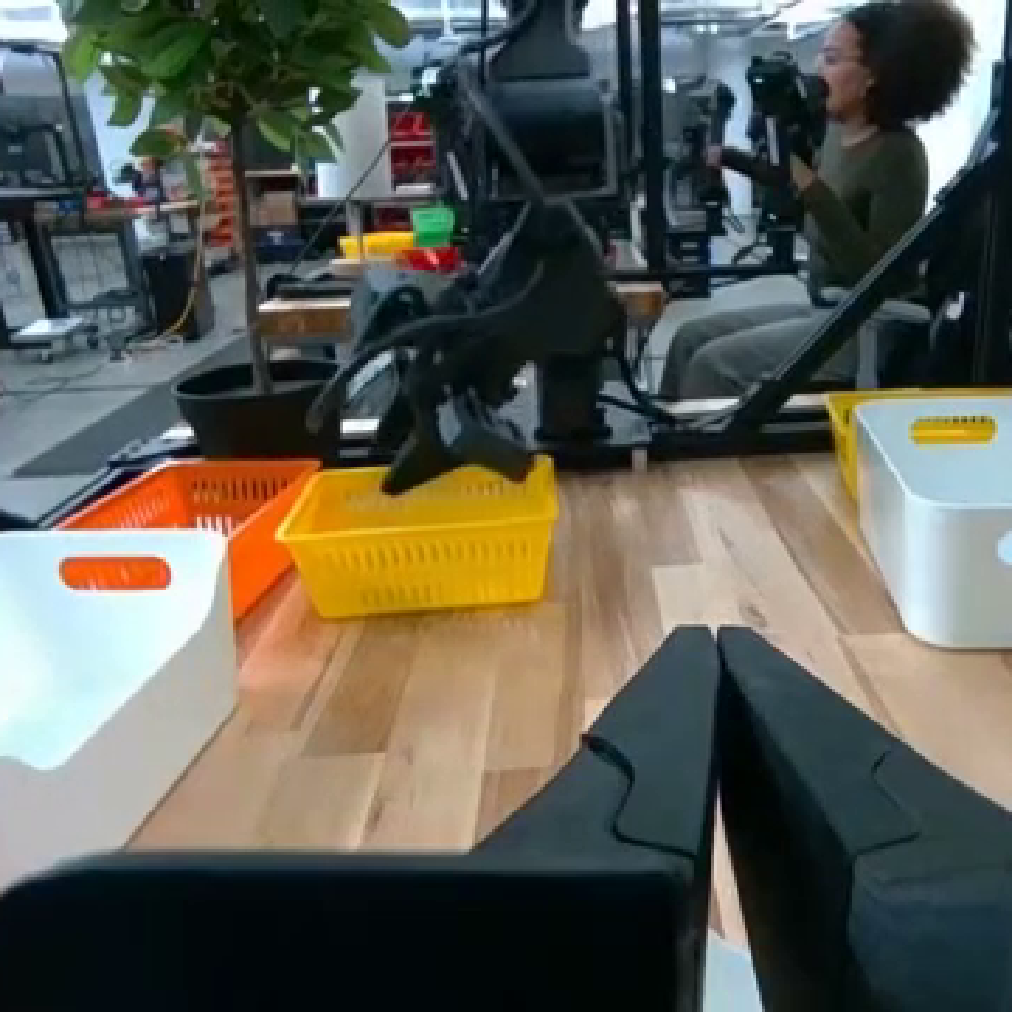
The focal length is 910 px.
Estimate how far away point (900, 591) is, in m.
0.503
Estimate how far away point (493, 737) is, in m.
0.427
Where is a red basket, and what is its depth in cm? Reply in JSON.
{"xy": [229, 496], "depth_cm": 64.1}
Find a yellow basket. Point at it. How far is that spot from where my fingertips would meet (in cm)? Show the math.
Where the fingertips would meet: pixel (729, 675), depth ≈ 11.0 cm
Yellow basket: pixel (442, 546), depth ≈ 52.4 cm
Forward = object depth − fingertip depth = 52.4 − 11.0 = 41.4 cm
Right of the fingertips ≈ -12.6 cm
Down from the fingertips ≈ -0.1 cm
Straight-line distance = √(forward² + right² + down²) = √(41.4² + (-12.6)² + (-0.1)²) = 43.3 cm
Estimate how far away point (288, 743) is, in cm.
42.7
